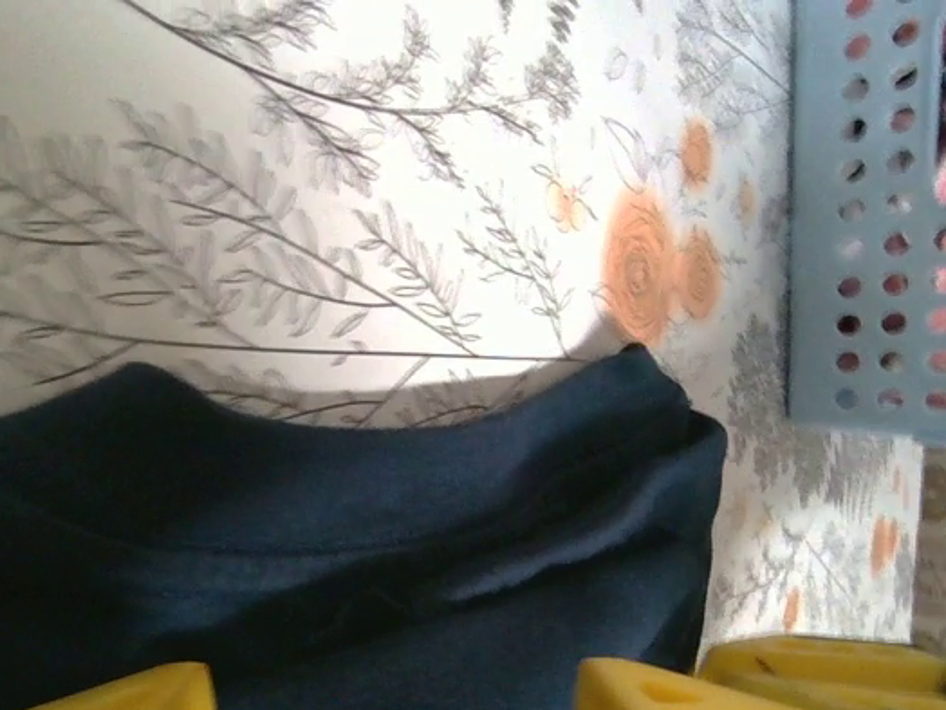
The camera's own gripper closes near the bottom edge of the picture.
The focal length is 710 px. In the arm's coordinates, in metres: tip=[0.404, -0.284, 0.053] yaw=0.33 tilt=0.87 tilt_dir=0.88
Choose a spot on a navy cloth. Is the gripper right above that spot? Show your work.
Navy cloth: pixel (340, 579)
Spot straight below the gripper: (293, 652)
Gap right in the image ≈ 0.013 m
Gap up in the image ≈ 0.009 m
Image right, in the arm's axes = (cos(yaw), sin(yaw)) = (cos(0.33), sin(0.33)) = (0.946, 0.324)
Image up, in the arm's axes = (-sin(yaw), cos(yaw)) = (-0.324, 0.946)
Move = gap right * image right + gap up * image up = 0.013 * (0.946, 0.324) + 0.009 * (-0.324, 0.946) = (0.009, 0.013) m
New position = tip + move = (0.404, -0.284) + (0.009, 0.013) = (0.413, -0.271) m
Length of the move = sqrt(0.009^2 + 0.013^2) = 0.016 m
Lined up (within 0.02 m)? 0.016 < 0.02, so yes
